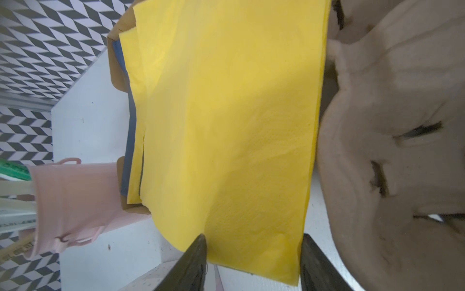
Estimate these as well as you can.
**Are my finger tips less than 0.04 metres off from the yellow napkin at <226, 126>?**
No.

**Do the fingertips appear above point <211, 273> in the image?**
Yes.

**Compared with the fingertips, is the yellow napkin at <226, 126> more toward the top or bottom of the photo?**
Top.

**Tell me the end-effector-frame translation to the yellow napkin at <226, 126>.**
Left: 0.010 metres, up: 0.057 metres, forward: 0.031 metres.

